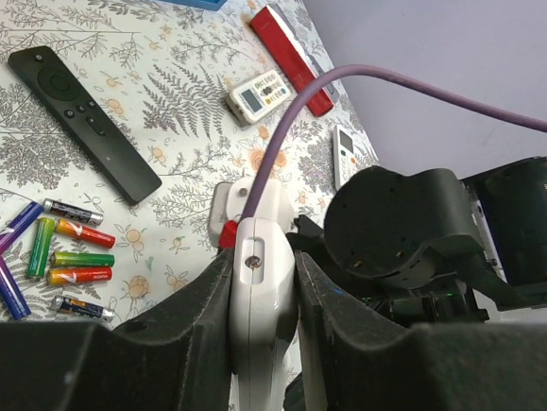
### Distance from the black remote near [84, 125] to the white remote near [345, 158], in inches? Spell it out.
sixteen inches

### How far does the camera sit from the white remote near [345, 158], in inches? Spell it out.
twenty-four inches

### Which has more distance from the camera: the surface at [452, 160] or the batteries near [84, 260]?
the surface at [452, 160]

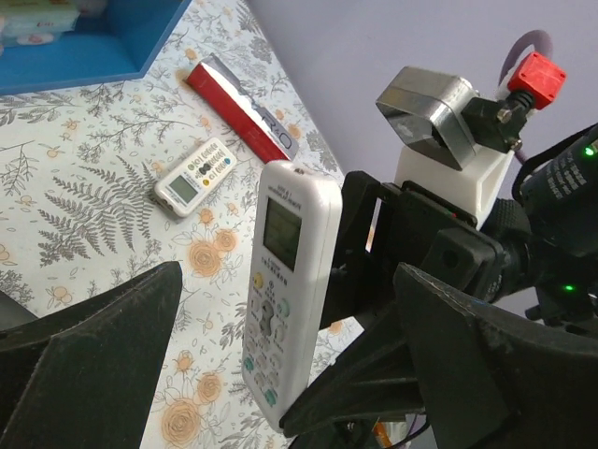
### Distance from the surface at [149, 403] to the surface at [533, 270], in inches? Spell it out.
nine inches

### How far does the camera sit from the surface at [149, 403], in inches? Spell it out.
five inches

### Which has more distance from the camera: the white display remote near [280, 234] or the surface at [68, 212]?
the surface at [68, 212]

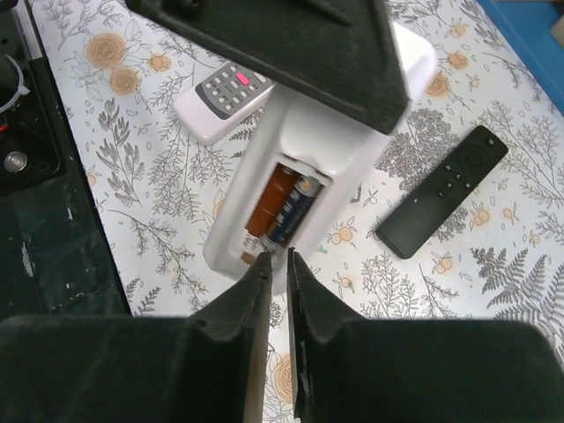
### Distance from the surface at [330, 131] to the surface at [170, 164], in inches? Spell it out.
nine inches

### How far does the camera sit from the slim black remote near [442, 189], in inches? Spell it out.
twelve inches

### Which has more distance from the camera: the surface at [322, 88] or the surface at [170, 164]?
the surface at [170, 164]

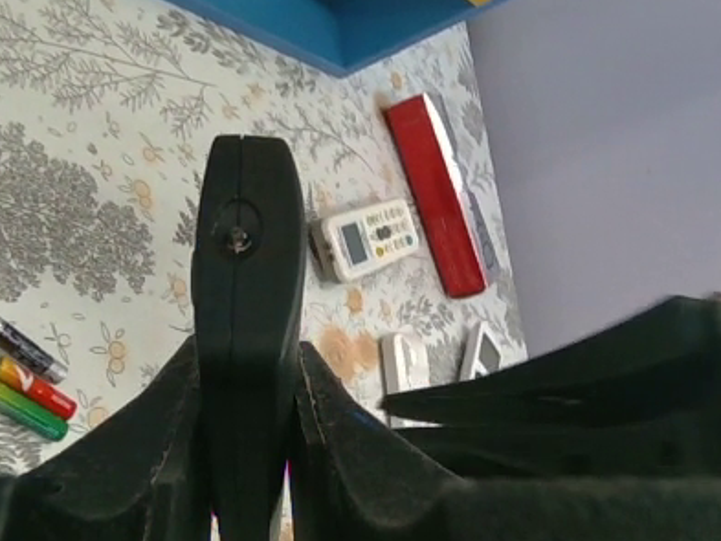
### Distance from the slim black remote control near [246, 226] to the surface at [580, 354], in inches? Spell it out.
eight inches

### How far does the camera sit from the surface at [580, 354], in inches? Spell it out.
ten inches

### Which has more distance from the camera: the slim black remote control near [246, 226] or the mat near [99, 318]?
the mat

